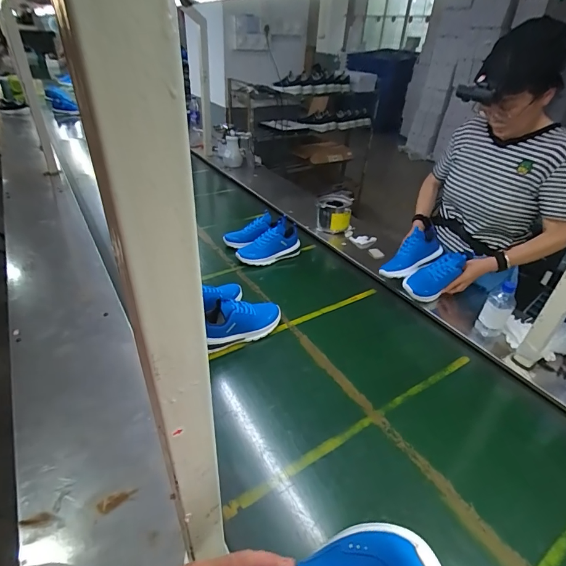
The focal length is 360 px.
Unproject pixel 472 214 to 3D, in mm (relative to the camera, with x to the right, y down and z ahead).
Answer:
(628, -226, 1200)

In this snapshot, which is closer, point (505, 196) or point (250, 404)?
point (250, 404)

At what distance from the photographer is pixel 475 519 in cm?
64.9

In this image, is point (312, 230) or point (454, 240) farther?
point (312, 230)

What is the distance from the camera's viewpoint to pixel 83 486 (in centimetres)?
63.8

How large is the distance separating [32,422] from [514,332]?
1237 millimetres

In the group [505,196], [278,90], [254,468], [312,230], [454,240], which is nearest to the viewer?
[254,468]

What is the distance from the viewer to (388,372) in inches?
42.27

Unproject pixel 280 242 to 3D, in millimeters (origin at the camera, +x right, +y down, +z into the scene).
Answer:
(-8, -151, 1358)

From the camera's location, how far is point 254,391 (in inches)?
34.22

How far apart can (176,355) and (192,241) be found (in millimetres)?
85

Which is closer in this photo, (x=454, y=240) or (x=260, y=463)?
(x=260, y=463)

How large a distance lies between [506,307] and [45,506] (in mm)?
1125

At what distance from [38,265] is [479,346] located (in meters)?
1.486

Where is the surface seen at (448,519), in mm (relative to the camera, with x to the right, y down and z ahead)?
(295, 422, 646)

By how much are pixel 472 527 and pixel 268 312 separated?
25.42 inches

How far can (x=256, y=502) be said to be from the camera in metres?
0.651

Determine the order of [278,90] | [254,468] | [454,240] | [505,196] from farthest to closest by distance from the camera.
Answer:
[278,90], [454,240], [505,196], [254,468]

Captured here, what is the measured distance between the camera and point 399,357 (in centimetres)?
110.0

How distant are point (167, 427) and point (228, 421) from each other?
1.781 ft

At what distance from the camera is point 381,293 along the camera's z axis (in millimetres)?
1232

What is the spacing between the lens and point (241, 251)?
1.346 meters

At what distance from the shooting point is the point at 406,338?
113.4 centimetres
